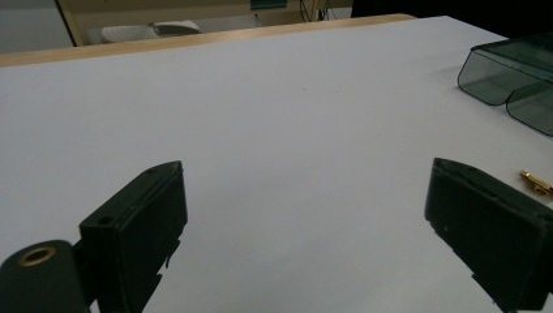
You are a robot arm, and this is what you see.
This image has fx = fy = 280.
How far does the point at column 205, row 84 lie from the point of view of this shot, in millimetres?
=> About 303 mm.
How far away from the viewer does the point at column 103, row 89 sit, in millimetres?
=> About 280 mm.
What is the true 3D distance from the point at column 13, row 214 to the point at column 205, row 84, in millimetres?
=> About 193 mm.
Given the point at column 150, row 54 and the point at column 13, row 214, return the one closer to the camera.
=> The point at column 13, row 214.
